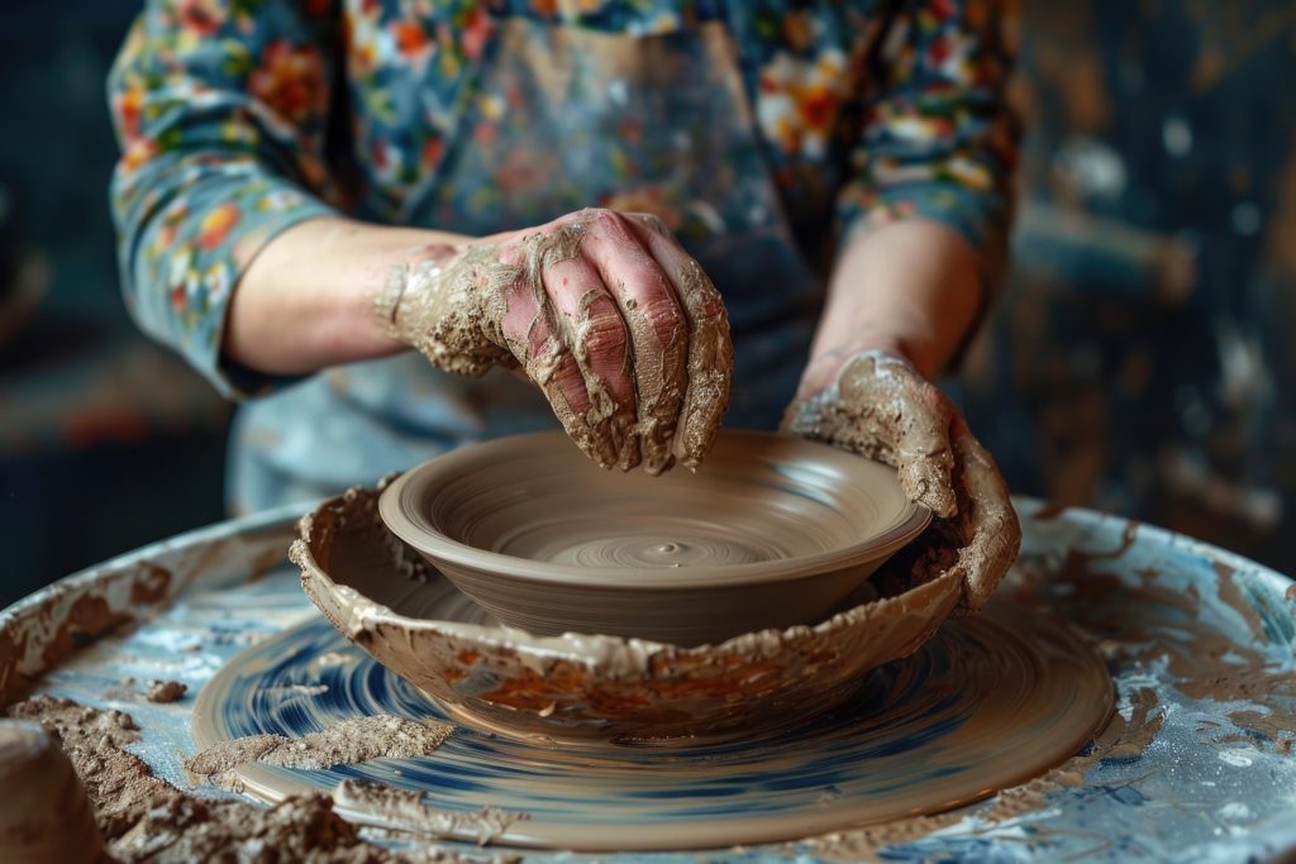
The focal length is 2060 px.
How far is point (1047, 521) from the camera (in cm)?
115.3
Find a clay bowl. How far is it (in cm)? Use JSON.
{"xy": [596, 666], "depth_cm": 80.7}
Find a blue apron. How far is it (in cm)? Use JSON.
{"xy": [577, 160], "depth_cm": 120.7}
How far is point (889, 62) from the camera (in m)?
1.281
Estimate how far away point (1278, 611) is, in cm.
99.8
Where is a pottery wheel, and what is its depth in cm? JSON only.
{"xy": [694, 792], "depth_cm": 84.6}
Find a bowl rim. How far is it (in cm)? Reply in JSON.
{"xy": [628, 577], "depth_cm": 84.8}
